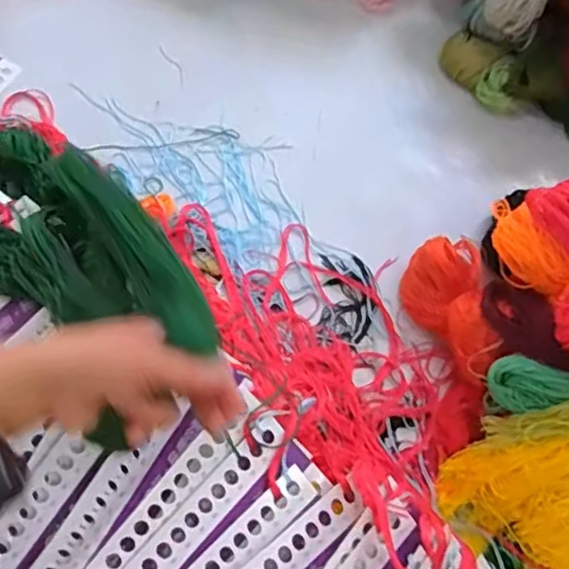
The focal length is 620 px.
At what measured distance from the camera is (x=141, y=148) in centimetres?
66.5

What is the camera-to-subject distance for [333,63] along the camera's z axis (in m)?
0.73

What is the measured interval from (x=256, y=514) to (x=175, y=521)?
5.9 centimetres

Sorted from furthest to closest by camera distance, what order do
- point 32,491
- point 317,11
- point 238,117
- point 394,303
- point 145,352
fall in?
1. point 317,11
2. point 238,117
3. point 394,303
4. point 32,491
5. point 145,352

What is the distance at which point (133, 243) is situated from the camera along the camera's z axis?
1.446 feet

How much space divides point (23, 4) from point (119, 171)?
286 mm

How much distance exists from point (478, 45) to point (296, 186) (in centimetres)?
26.8

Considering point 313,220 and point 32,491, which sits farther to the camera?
point 313,220

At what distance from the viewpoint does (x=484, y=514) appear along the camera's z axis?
0.52 meters

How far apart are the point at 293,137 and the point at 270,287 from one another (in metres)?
0.18

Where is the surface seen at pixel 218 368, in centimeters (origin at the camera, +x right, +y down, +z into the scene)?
(-4.0, 5.1, 37.0)

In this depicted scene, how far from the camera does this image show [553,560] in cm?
47.2

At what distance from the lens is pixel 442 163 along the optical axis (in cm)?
69.0

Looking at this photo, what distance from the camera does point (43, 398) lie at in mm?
330

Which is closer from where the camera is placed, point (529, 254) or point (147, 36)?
point (529, 254)

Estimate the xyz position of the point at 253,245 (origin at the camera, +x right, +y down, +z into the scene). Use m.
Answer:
(-0.031, -0.039, 0.624)

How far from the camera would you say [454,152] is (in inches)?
27.42

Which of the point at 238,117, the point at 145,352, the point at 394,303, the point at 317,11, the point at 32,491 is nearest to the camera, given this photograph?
the point at 145,352

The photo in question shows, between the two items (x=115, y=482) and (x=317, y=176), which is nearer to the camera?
(x=115, y=482)

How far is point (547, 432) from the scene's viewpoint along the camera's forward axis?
482mm

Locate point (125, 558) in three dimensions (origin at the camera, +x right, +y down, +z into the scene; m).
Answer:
(-0.108, 0.186, 0.412)

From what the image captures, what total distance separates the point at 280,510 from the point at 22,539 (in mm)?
183

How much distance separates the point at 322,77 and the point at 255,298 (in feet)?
0.97
